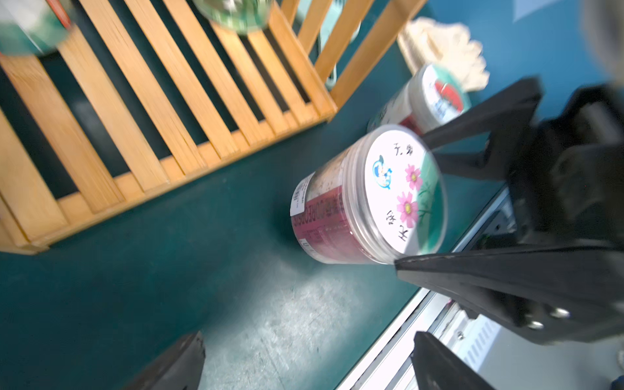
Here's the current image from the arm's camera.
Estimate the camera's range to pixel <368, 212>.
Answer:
Around 4.8 inches
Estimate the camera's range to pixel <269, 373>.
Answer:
Around 7.0 inches
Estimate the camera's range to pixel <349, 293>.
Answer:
Around 9.1 inches
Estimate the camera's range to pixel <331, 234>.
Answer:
Around 5.8 inches
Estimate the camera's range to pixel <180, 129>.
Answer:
Around 7.2 inches
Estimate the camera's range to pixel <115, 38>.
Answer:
Around 7.1 inches
